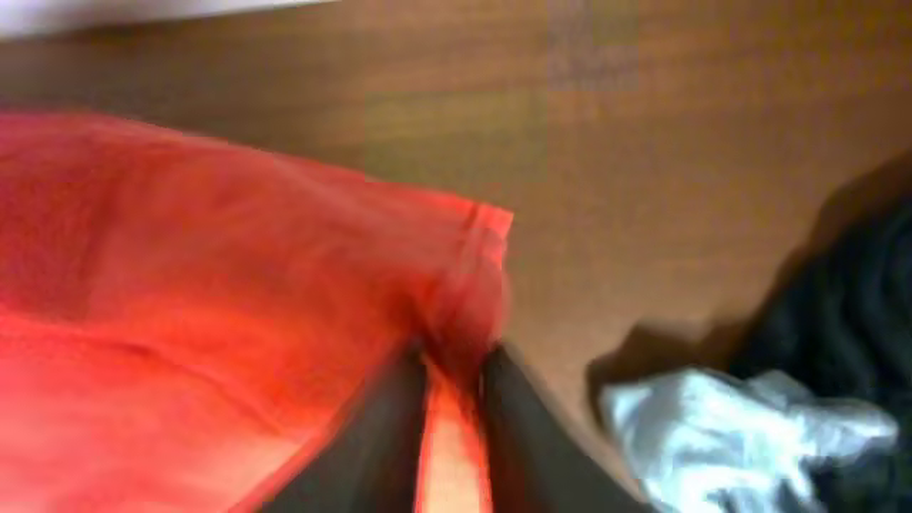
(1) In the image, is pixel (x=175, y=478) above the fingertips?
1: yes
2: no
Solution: 2
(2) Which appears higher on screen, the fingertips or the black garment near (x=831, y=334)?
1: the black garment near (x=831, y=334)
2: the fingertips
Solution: 1
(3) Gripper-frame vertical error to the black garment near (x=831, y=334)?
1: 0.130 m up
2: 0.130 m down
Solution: 2
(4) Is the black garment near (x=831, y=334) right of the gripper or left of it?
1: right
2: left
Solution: 1
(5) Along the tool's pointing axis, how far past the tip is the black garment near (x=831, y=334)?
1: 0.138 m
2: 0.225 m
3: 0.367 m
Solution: 2
